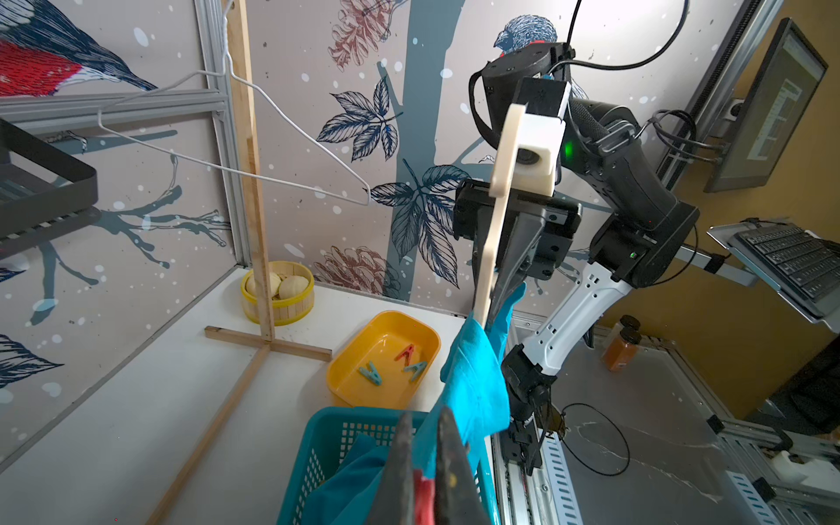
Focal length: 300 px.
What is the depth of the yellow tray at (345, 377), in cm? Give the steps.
Physical size ~ 17.5 cm
Opposite edges: (346, 344), (419, 388)
Size in pixels = sqrt((419 - 346)**2 + (388 - 344)**2) = 85 px
Depth = focal length * physical size / size in pixels = 300 * 17.5 / 85 = 61.8 cm
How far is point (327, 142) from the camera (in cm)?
72.1
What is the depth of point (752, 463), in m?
0.601
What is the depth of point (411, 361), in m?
0.670
